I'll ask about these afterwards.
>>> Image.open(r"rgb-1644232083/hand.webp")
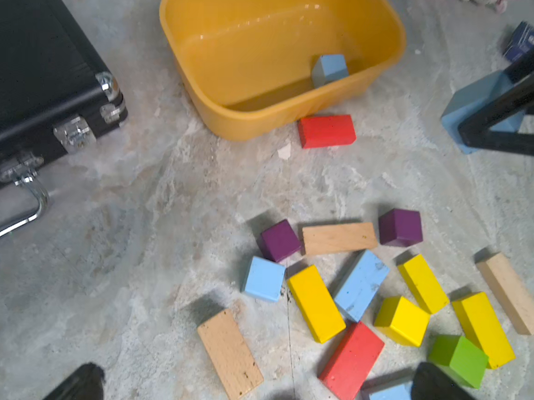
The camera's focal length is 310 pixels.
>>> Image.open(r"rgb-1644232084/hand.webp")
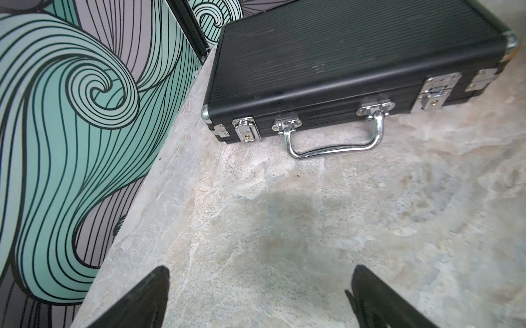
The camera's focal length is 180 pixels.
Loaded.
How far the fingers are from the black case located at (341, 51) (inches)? 8.6 inches
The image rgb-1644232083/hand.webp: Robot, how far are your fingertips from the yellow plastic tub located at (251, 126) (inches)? 9.0 inches
